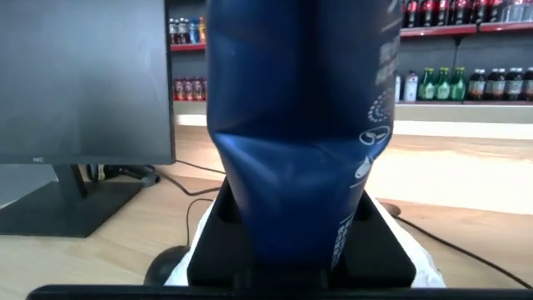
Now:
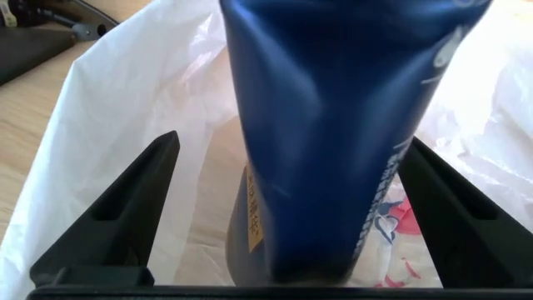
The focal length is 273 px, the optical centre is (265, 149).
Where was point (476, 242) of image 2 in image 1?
on the gripper
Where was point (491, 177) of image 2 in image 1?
hidden
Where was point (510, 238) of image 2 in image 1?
on the gripper
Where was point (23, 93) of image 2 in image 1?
[119, 224]
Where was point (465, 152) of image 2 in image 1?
hidden
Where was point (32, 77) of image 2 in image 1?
[121, 213]
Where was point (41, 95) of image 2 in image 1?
[129, 225]
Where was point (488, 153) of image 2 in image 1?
hidden
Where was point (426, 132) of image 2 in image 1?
hidden
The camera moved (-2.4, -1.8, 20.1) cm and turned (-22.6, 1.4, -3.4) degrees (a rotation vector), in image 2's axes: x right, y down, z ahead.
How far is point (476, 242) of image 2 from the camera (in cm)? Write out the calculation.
In image 1: it moves with the camera, so can't triangulate
Depth ~ 7.1 cm
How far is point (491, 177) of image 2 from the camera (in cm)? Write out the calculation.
In image 1: hidden, so can't triangulate
Depth ~ 16.1 cm
